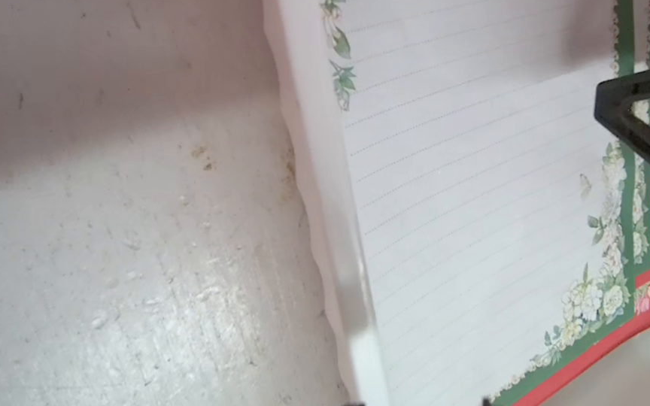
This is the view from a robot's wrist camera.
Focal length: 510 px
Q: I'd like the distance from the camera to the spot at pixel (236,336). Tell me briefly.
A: Depth: 18.4 cm.
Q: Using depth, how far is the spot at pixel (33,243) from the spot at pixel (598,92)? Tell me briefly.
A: Around 19.9 cm, point to point.
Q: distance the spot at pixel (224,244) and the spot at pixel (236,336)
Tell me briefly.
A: Approximately 3.1 cm.
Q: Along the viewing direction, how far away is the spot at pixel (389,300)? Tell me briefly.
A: Maybe 19.9 cm.
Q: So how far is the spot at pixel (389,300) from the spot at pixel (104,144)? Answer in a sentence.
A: I get 11.0 cm.
